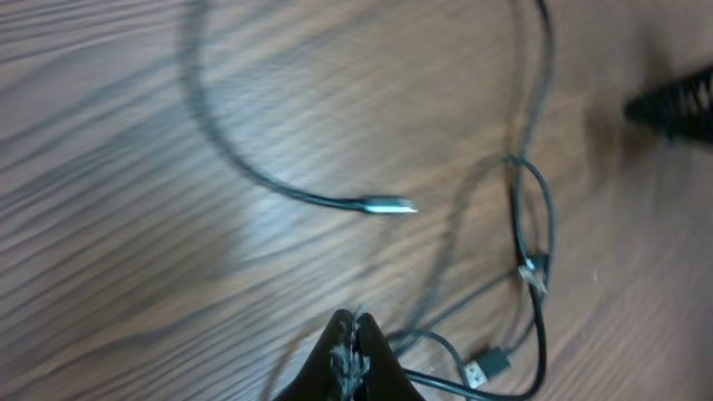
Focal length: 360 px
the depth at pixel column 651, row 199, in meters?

approximately 0.308 m

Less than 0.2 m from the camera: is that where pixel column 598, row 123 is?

no

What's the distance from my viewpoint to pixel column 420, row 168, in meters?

approximately 0.225 m

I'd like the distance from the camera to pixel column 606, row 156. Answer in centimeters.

approximately 28.9 cm

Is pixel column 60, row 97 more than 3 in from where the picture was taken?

yes

